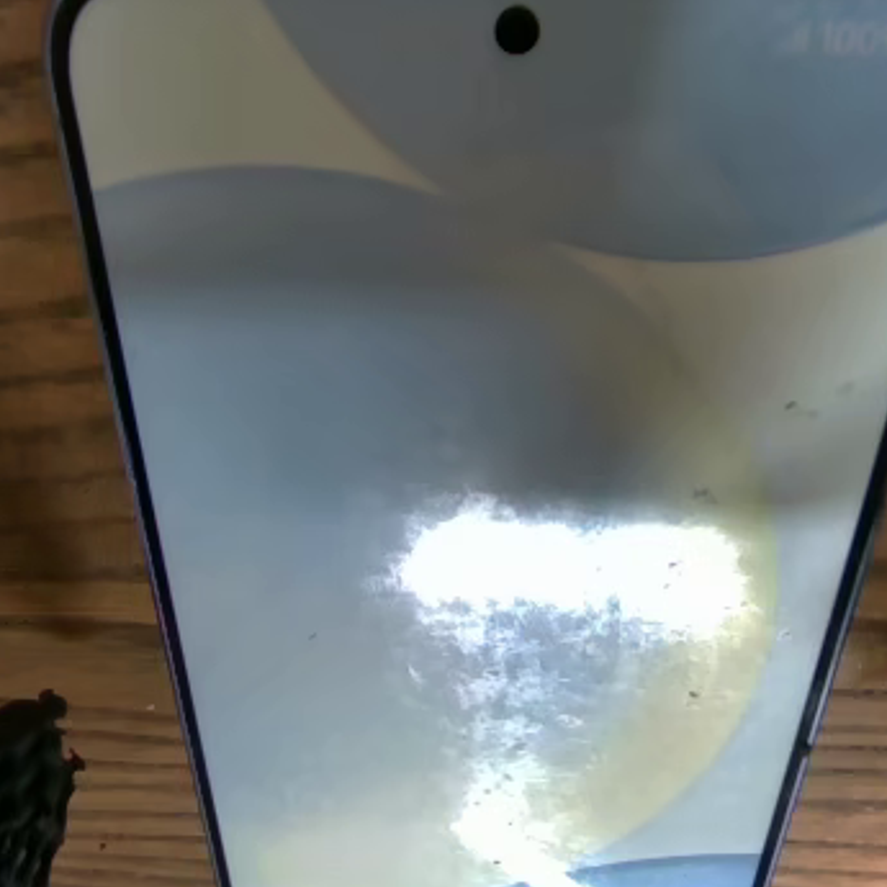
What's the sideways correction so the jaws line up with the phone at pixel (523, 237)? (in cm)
0.6 cm right.
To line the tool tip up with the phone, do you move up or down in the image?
It has to go up to point at the phone.
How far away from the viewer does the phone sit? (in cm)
About 7.1 cm.
